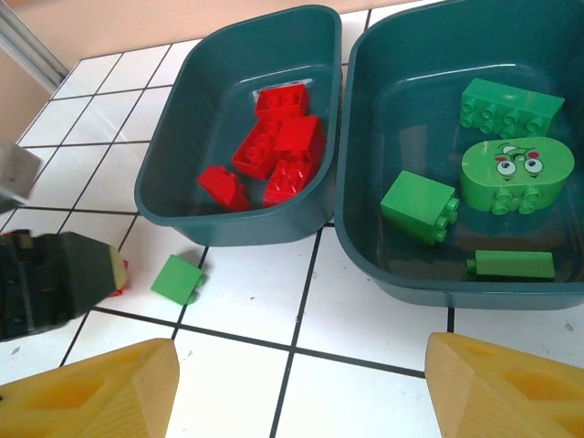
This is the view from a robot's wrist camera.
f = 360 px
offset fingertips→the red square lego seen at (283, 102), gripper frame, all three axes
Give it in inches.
Should be 0.4 inches left, 0.8 inches up and 11.9 inches forward.
